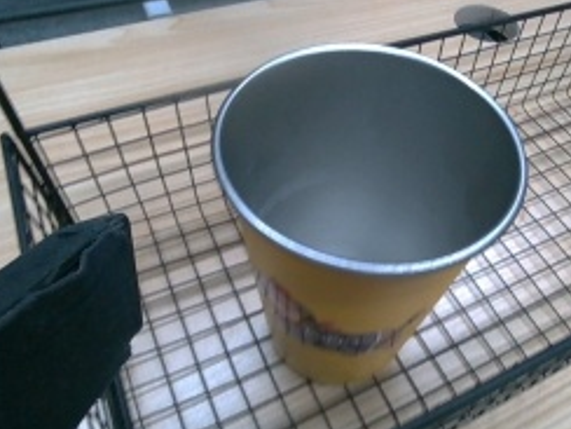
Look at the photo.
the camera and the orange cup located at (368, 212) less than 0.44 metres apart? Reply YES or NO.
YES
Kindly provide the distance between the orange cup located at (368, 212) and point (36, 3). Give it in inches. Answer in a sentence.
The straight-line distance between the orange cup located at (368, 212) and point (36, 3) is 62.2 inches.
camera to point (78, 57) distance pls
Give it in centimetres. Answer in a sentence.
Measured from the camera, point (78, 57) is 33.6 centimetres away.
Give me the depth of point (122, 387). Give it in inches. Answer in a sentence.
The range from the camera to point (122, 387) is 8.3 inches.
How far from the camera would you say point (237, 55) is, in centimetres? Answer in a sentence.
Point (237, 55) appears at a camera distance of 34.1 centimetres.
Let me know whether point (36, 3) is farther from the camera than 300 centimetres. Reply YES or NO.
NO
